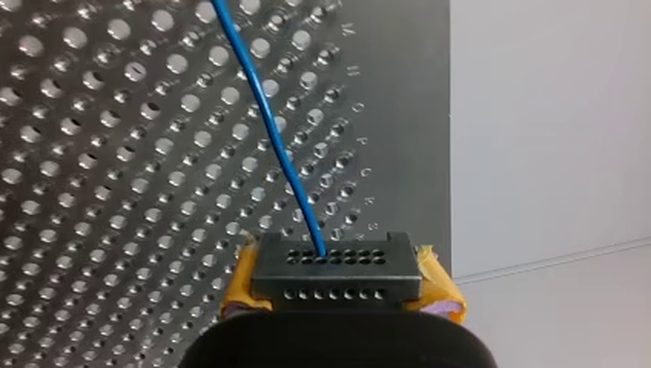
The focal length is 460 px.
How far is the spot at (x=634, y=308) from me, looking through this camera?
42.2 in
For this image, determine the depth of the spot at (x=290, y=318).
3.3 in
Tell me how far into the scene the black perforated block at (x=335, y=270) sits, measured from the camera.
4.5 in
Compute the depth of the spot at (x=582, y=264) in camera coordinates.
47.9 in
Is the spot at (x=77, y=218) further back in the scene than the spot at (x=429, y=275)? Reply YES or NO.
YES
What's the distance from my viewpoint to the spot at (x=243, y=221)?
10.8 in
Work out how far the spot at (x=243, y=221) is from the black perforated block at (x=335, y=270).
6.6 in
